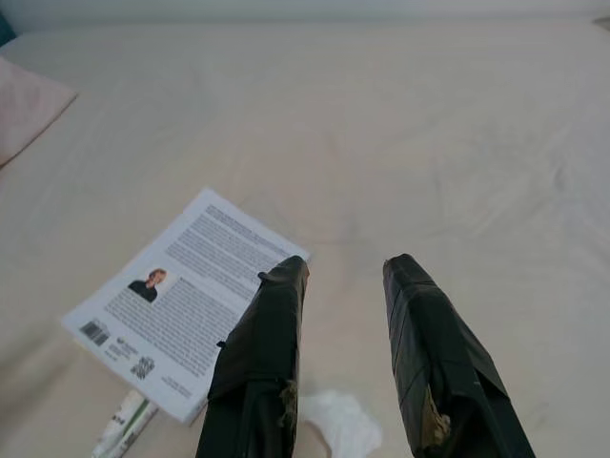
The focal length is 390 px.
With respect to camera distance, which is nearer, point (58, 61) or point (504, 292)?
point (504, 292)

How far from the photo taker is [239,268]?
0.393 meters

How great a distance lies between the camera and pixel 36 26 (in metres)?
0.906

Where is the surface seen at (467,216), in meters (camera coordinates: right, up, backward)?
(0.188, 0.009, -0.438)

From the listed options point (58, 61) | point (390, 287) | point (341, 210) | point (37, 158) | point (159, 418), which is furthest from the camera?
point (58, 61)

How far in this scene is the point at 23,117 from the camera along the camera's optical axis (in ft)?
2.056

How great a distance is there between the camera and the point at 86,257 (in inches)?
17.65

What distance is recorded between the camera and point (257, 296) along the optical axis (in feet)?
0.262

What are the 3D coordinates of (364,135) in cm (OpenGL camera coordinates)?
(8.7, 12.6, -54.8)

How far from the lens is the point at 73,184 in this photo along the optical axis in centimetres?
53.9

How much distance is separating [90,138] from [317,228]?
0.417 meters

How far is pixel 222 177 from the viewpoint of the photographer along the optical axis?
1.673ft

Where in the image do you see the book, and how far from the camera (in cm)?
[186, 300], 36.5 cm

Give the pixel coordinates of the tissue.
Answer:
[338, 422]

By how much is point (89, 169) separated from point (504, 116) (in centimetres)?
60.8

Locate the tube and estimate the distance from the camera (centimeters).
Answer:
(122,422), 31.5 centimeters

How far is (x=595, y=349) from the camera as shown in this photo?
1.078 feet

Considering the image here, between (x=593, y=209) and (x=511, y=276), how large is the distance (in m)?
0.144

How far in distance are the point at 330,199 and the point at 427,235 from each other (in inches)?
4.76
